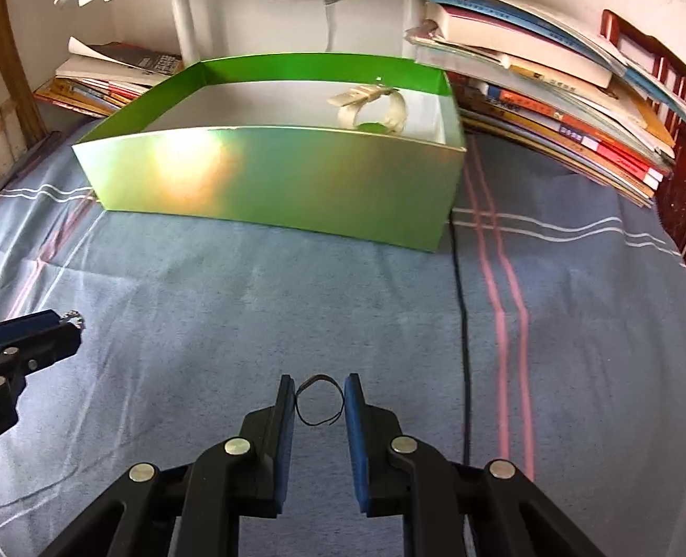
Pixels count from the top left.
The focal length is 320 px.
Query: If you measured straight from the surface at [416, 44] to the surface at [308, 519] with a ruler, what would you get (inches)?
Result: Approximately 15.1 inches.
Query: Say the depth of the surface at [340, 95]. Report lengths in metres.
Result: The depth is 0.224 metres.
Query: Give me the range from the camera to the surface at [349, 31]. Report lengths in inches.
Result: It's about 16.0 inches away.
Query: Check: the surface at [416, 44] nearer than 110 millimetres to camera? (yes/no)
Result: no
